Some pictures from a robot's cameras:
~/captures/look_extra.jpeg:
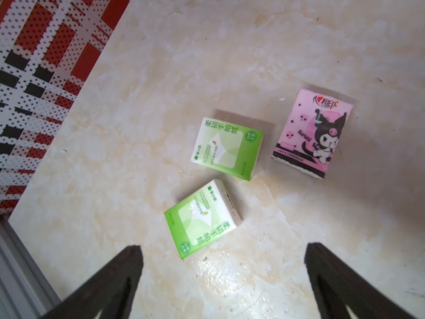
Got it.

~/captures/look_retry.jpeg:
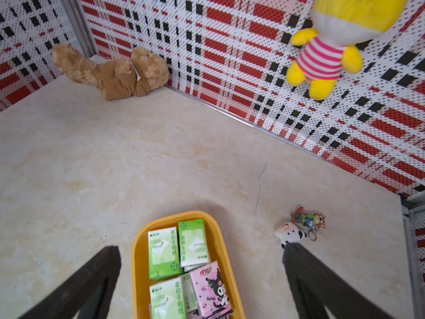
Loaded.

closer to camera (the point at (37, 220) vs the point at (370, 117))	the point at (37, 220)
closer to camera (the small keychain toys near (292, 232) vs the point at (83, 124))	the small keychain toys near (292, 232)
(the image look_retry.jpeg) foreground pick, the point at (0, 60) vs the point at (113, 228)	the point at (113, 228)
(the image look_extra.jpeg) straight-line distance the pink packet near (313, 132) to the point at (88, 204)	12.7 inches
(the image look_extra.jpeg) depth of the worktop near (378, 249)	6.3 inches
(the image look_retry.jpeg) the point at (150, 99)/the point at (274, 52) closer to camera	the point at (274, 52)
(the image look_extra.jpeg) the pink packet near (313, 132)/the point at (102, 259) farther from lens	the point at (102, 259)
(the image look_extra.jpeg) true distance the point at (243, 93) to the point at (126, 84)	7.7 inches
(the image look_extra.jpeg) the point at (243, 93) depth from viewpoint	9.0 inches
